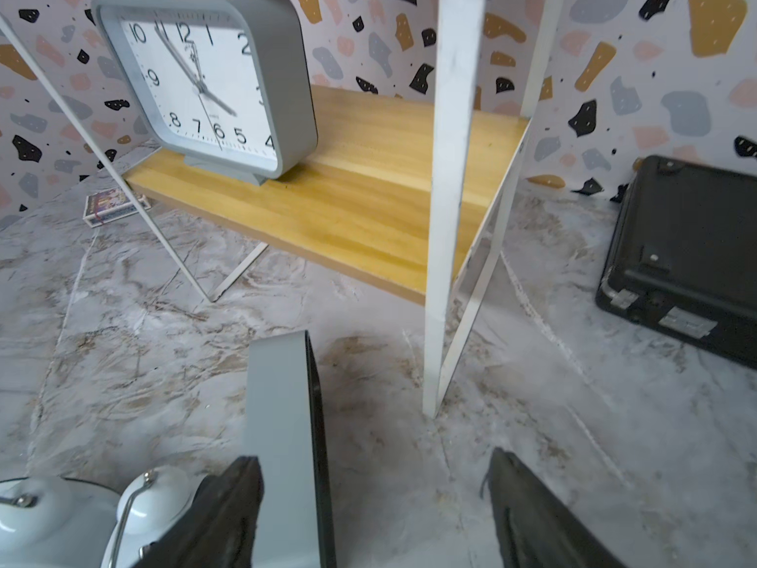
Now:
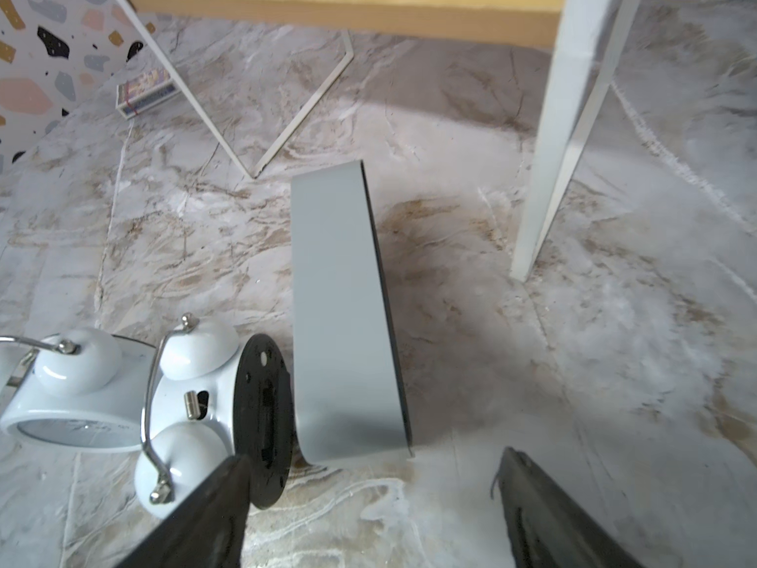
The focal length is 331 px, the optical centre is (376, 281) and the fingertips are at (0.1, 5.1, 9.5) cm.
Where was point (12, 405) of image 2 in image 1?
out of view
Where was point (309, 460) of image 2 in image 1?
out of view
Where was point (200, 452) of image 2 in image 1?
out of view
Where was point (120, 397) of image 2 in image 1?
[65, 545]
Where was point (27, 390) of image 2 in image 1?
out of view
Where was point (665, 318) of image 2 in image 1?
[533, 453]
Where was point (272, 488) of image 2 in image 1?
out of view
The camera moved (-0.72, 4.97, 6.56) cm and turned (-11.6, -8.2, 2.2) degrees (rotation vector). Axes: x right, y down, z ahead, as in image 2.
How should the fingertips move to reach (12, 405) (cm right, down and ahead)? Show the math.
In image 1: out of view, so can't triangulate
Estimated depth: about 18.0 cm
Right of the camera: about -19.9 cm
Down from the camera: about 6.3 cm
Offset = (right, down, depth) - fingertips = (-19.9, 6.3, 18.0) - (0.1, 5.1, 9.5) = (-20.0, 1.2, 8.5) cm
Between the fingers? no
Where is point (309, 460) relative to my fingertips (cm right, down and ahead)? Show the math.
In image 1: out of view, so can't triangulate
Estimated depth: about 13.0 cm
Right of the camera: about -2.6 cm
Down from the camera: about 6.6 cm
Offset = (right, down, depth) - fingertips = (-2.6, 6.6, 13.0) - (0.1, 5.1, 9.5) = (-2.7, 1.5, 3.5) cm
Between the fingers? no
